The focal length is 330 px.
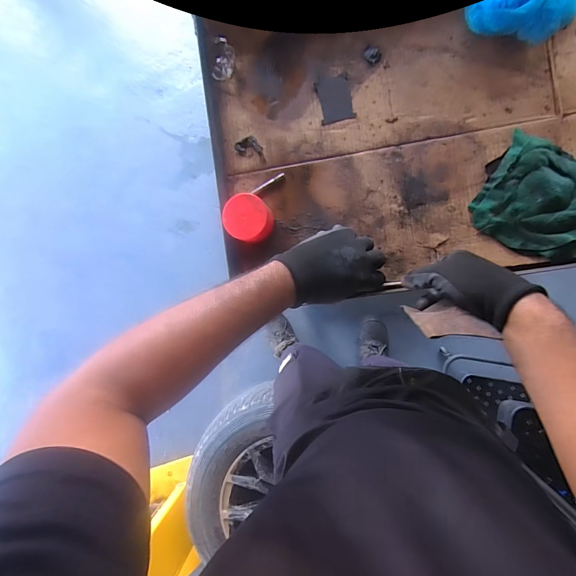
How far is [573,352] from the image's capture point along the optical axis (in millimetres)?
274

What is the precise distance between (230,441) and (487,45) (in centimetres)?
116.0

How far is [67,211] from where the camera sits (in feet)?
4.630

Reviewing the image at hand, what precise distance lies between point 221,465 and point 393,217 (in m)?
0.993

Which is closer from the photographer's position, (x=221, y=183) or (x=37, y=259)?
(x=221, y=183)

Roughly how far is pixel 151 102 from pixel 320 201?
1.282 meters

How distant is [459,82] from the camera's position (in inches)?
18.63

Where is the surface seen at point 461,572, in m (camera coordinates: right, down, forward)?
(0.102, 0.167, 0.197)

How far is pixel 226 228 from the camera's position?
470mm

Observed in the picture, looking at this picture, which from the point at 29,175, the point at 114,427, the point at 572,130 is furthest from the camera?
the point at 29,175

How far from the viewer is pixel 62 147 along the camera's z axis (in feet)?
4.525

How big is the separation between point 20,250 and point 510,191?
71.15 inches

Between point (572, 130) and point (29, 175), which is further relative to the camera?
point (29, 175)

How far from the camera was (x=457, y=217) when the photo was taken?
1.557ft

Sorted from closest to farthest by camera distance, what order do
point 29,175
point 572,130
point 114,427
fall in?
1. point 114,427
2. point 572,130
3. point 29,175

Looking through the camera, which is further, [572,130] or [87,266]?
[87,266]

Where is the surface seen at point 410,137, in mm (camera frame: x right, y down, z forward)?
(177, -217, 483)

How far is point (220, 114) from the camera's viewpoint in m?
0.517

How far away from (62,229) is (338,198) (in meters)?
1.422

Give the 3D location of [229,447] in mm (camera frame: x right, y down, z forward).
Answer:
(-193, 527, 1102)

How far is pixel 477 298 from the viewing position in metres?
0.336

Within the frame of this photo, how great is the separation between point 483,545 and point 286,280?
271 millimetres

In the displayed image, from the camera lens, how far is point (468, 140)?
472 millimetres
